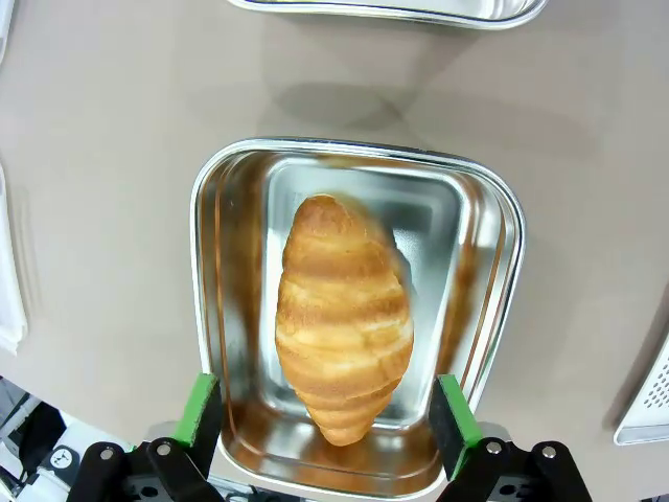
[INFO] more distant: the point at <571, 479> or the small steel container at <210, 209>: The small steel container at <210, 209>.
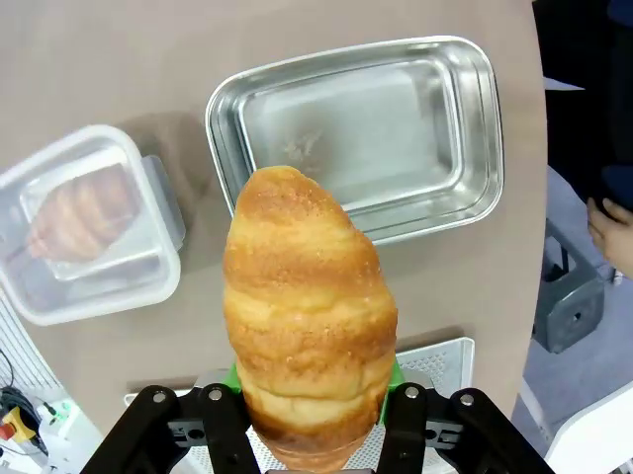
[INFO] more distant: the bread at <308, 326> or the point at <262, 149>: The point at <262, 149>.
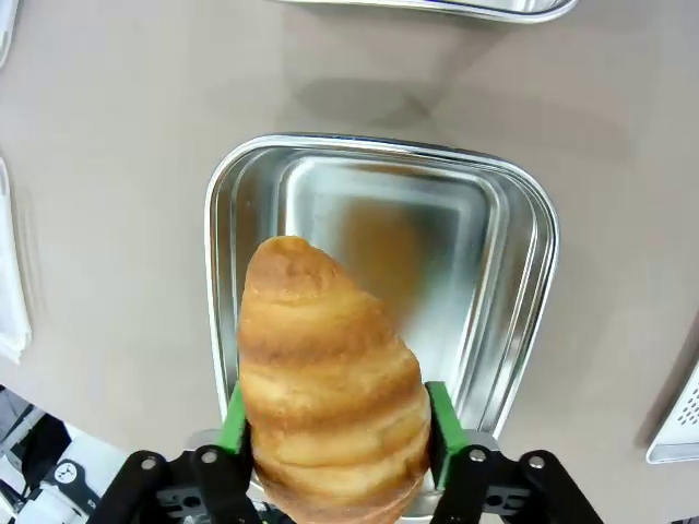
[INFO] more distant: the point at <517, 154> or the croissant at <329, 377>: The point at <517, 154>.
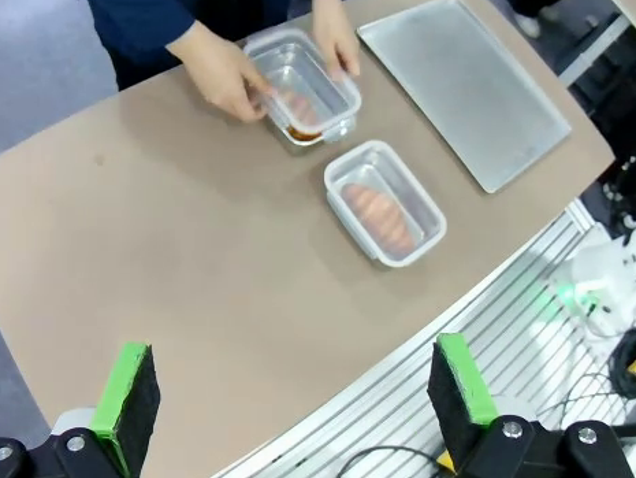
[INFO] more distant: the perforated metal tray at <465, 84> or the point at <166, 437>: The perforated metal tray at <465, 84>.
